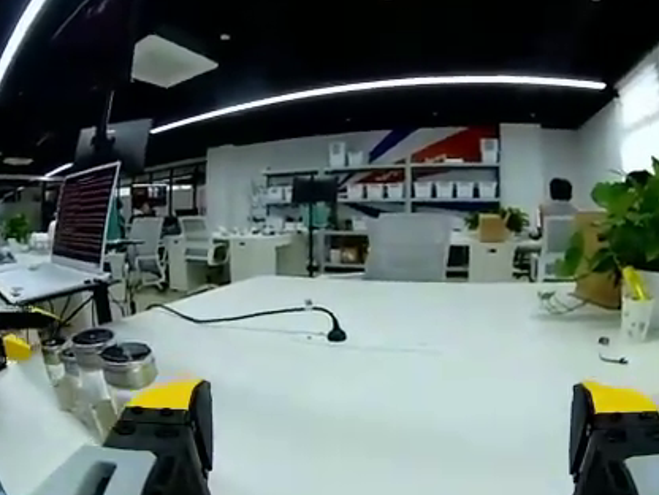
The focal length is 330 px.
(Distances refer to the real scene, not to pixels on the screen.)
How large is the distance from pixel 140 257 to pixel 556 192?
348.6 centimetres

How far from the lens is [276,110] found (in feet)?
16.369

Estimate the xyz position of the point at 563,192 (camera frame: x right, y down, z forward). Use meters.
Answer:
(1.901, -0.447, 2.228)

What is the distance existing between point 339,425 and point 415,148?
5.148m

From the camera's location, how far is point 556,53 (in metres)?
2.414

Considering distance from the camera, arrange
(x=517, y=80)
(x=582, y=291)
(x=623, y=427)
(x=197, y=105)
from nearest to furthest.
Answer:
(x=623, y=427)
(x=582, y=291)
(x=517, y=80)
(x=197, y=105)

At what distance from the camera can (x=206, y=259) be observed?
363.5 centimetres

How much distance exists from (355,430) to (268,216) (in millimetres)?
5558

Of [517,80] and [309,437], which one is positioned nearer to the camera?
[309,437]

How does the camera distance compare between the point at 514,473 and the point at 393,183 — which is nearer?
the point at 514,473

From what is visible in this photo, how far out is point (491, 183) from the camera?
178.62 inches

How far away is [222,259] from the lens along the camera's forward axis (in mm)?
3843

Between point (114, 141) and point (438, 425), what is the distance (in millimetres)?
2160

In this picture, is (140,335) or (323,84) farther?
(323,84)

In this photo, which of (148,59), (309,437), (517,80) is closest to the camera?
(309,437)

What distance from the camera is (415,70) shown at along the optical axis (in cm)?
341.3

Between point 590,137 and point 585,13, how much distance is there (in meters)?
2.708

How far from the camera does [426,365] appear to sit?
1.566ft

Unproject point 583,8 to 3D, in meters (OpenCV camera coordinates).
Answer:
(1.939, -1.963, 1.569)

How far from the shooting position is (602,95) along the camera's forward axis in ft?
9.627

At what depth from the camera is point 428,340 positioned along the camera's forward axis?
585 mm

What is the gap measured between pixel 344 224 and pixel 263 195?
1503 mm

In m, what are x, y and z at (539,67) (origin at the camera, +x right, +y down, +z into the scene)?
(2.267, -2.048, 2.794)
